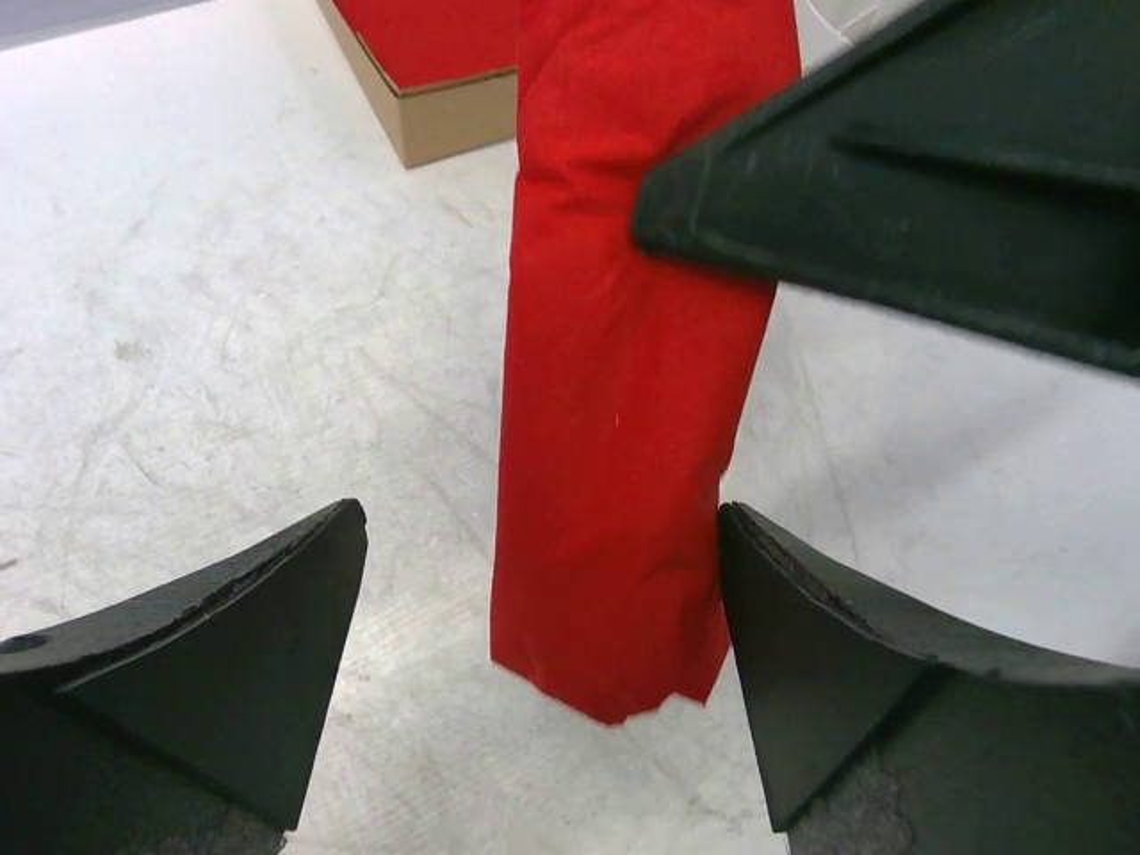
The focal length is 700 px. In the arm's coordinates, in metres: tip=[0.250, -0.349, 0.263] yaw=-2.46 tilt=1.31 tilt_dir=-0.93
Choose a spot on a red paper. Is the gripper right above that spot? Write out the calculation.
Red paper: pixel (631, 348)
Going straight down, the gripper lands at: (542, 515)
Error right in the image ≈ 0.012 m
Error up in the image ≈ 0.020 m
Image right, in the arm's axes = (cos(yaw), sin(yaw)) = (cos(-2.46), sin(-2.46)) = (-0.777, -0.630)
Image up, in the arm's axes = (-sin(yaw), cos(yaw)) = (0.630, -0.777)
Move = error right · image right + error up · image up = 0.012 · (-0.777, -0.630) + 0.020 · (0.630, -0.777) = (0.003, -0.023) m
Target = tip + move = (0.250, -0.349) + (0.003, -0.023) = (0.253, -0.372) m
Length of the move = √(0.003² + (-0.023)²) = 0.023 m
Lined up (within 0.02 m)? 0.023 ≥ 0.02, so no
